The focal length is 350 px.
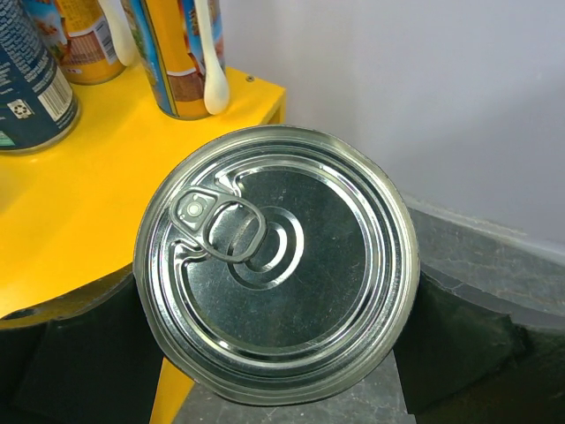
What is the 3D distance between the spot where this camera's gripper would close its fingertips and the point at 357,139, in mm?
503

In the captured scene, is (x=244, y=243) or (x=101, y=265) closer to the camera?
(x=244, y=243)

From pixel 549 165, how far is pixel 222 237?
586 mm

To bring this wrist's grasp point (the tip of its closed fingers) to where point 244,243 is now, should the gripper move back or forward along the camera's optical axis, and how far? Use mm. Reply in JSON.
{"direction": "back", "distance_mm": 46}

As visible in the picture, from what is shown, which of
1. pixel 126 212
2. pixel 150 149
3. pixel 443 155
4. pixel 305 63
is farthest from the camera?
pixel 443 155

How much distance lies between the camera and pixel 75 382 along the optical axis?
0.071 metres

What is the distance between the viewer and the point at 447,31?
1.367ft

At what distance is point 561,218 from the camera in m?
0.583

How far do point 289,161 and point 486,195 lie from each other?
23.84 inches

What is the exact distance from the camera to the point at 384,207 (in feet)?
0.345

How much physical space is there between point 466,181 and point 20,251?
2.029 ft

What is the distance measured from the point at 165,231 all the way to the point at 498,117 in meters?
0.523

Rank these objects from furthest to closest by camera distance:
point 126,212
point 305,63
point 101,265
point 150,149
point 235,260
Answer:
point 305,63, point 150,149, point 126,212, point 101,265, point 235,260

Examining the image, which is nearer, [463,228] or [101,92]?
[101,92]

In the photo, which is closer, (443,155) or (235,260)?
(235,260)

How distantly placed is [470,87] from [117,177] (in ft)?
1.476

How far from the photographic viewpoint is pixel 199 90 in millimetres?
279

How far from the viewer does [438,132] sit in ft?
1.757

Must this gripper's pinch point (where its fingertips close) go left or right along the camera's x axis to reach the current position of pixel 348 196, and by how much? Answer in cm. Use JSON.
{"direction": "right", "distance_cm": 2.2}

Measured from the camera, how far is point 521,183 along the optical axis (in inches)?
21.82

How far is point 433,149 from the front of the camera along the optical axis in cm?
56.5

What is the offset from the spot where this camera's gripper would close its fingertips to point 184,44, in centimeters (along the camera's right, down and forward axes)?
(-6.8, -13.7, 9.5)

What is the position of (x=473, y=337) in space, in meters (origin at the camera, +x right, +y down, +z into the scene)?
(0.041, 0.027, 0.074)

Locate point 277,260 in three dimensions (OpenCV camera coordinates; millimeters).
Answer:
(-1, 14, 102)

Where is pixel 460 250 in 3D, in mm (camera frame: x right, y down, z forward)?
(332, 70, 640)

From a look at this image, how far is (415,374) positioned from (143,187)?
22.9cm

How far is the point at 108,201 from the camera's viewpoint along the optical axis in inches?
10.16
